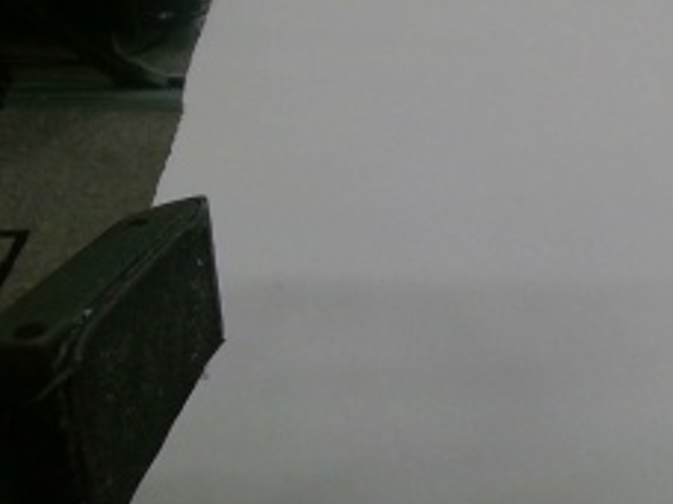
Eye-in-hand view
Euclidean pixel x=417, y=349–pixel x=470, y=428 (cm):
2.5
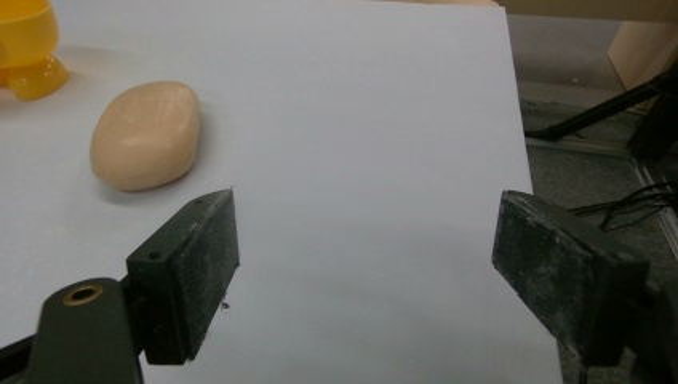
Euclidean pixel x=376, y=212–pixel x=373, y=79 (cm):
13.0
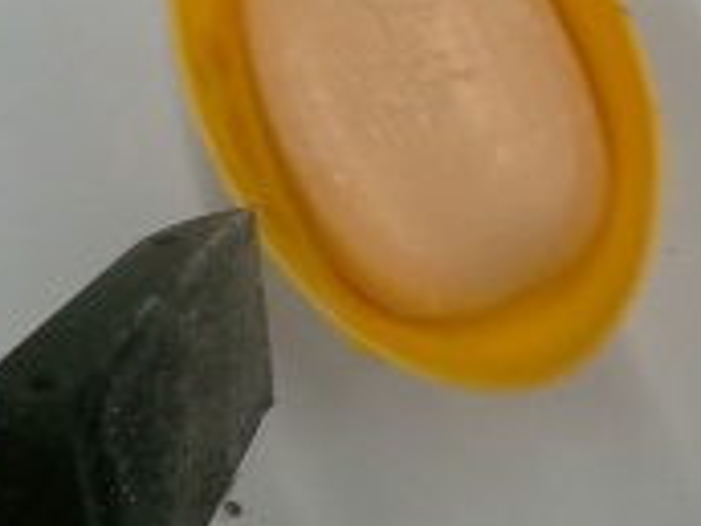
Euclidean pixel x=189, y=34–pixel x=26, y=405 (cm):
10.6
